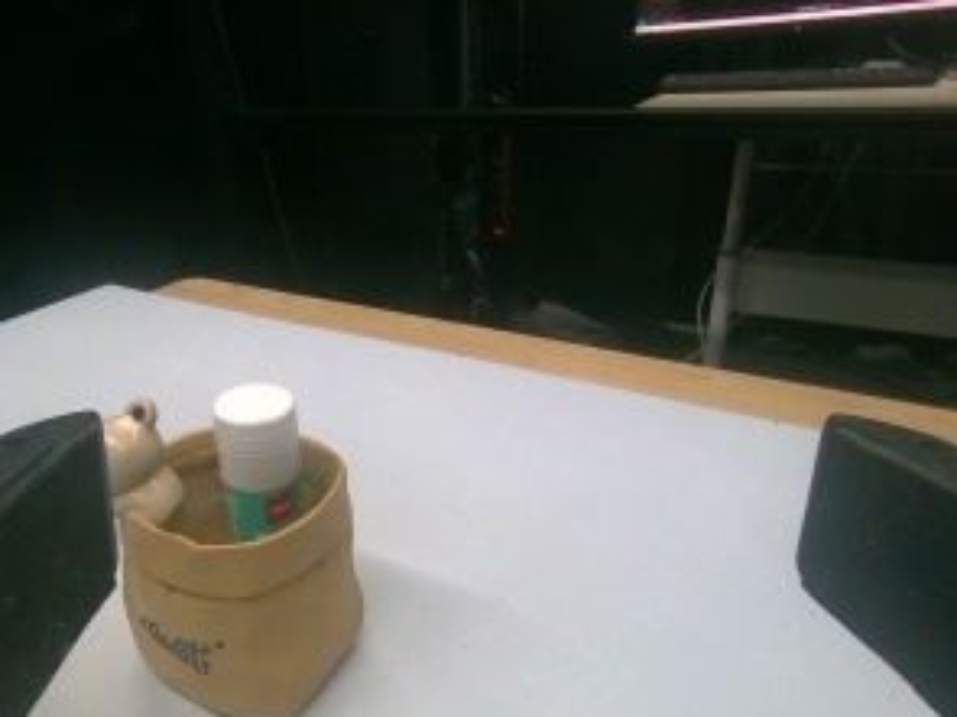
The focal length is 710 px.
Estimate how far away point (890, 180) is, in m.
1.63
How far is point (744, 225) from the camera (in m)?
1.52
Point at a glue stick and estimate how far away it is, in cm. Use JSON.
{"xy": [254, 410], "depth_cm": 21.4}
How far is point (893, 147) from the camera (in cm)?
161.0
